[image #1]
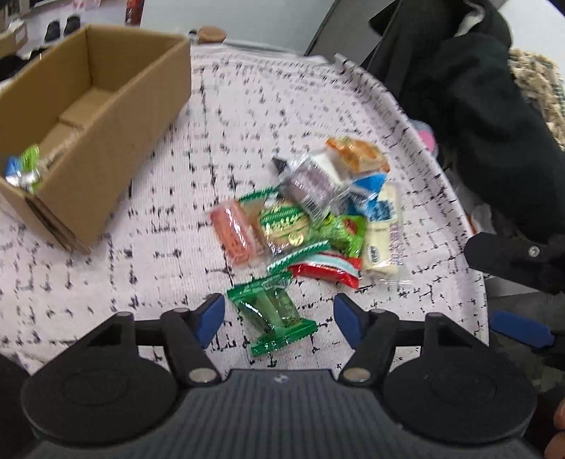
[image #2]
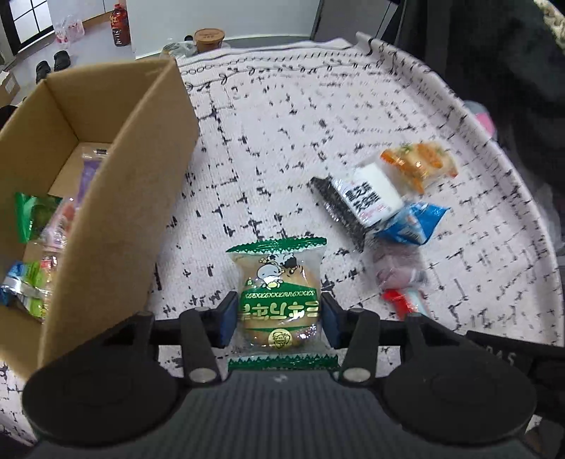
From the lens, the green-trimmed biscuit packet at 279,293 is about 5 in away.
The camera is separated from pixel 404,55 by 11 in.
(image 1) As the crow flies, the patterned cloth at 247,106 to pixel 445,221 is 12 in.
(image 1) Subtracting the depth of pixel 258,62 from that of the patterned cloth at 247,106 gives -2 in.
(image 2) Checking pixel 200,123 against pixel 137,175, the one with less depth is pixel 137,175.
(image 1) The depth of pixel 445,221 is 12 in.
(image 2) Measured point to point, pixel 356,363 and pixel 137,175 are 5 in apart.
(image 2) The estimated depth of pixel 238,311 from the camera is 5 in.
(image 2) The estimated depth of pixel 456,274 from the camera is 8 in.
